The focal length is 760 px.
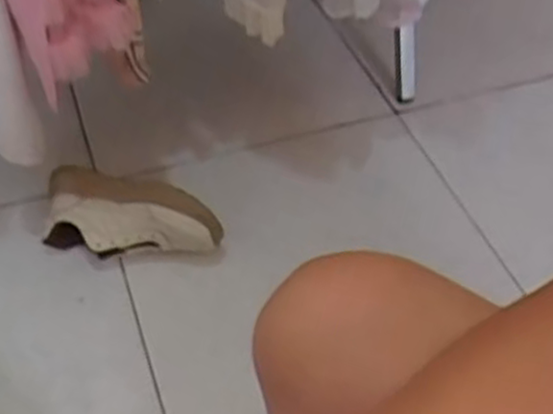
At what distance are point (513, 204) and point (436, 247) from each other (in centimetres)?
15.2

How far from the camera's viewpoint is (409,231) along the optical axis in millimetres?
1098

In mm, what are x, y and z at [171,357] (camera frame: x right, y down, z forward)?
(-129, 186, 933)

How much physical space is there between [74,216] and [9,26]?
0.934ft

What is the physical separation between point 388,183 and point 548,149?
0.280m

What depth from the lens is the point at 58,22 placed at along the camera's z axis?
78.9 cm

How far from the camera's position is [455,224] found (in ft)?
3.583

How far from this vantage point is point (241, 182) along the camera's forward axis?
1.074 metres

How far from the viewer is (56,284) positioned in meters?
0.997

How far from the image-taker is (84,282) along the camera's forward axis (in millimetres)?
1003

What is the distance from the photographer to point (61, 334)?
0.940 meters

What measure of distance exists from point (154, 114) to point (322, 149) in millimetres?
261

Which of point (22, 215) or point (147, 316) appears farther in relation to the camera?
point (22, 215)

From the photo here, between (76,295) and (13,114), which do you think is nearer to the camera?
(13,114)

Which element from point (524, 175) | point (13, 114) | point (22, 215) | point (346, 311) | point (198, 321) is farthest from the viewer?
point (524, 175)

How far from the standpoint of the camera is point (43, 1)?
77.5 cm

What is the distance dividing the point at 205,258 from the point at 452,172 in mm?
418

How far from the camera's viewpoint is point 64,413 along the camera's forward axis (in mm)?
864

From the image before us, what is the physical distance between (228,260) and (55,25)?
384 mm

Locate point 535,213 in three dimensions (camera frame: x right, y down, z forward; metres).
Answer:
(0.390, 0.009, 1.141)

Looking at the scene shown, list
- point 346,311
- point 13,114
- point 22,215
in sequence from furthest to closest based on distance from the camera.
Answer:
1. point 22,215
2. point 13,114
3. point 346,311

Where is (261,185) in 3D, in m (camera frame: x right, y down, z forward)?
(-0.021, -0.030, 1.078)

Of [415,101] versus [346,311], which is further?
[415,101]
